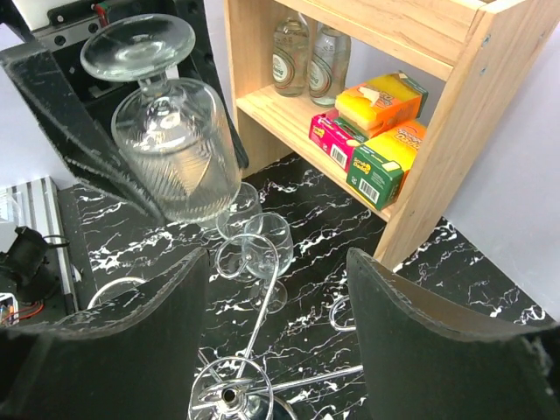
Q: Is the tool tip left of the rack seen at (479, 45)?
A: yep
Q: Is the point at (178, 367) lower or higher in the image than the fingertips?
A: lower
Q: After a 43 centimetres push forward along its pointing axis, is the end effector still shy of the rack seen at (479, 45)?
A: nope
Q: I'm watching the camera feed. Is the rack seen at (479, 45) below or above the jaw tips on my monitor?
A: above
